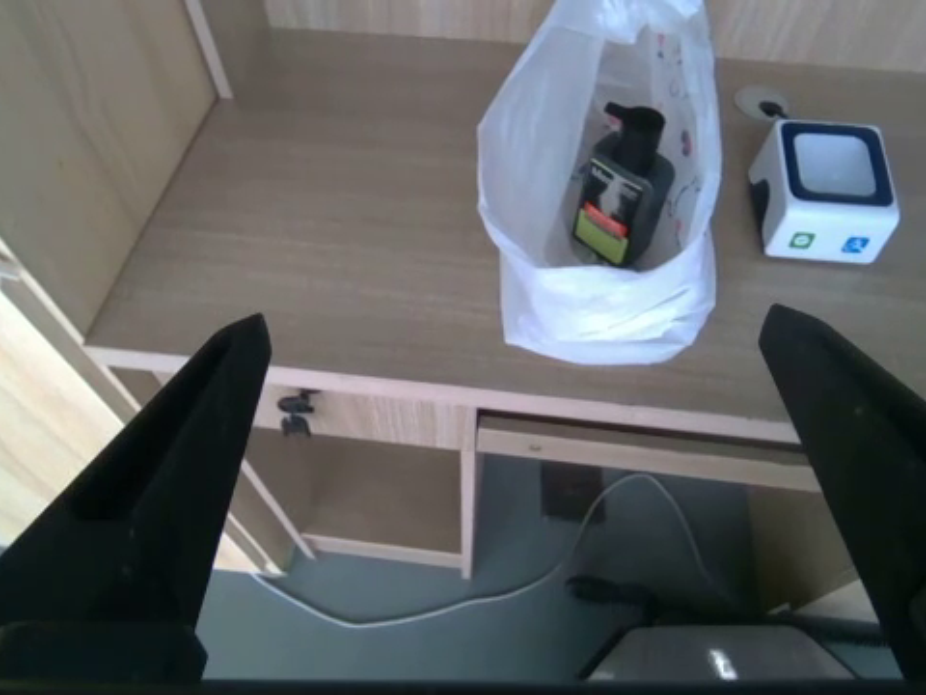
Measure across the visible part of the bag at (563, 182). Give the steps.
Actual size ≈ 16.5 cm
Endpoints: (479, 182), (718, 182)
Size in the image = 718 - 479 = 239 px
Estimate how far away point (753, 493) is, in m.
1.126
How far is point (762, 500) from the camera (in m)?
1.077
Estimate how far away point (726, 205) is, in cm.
58.8
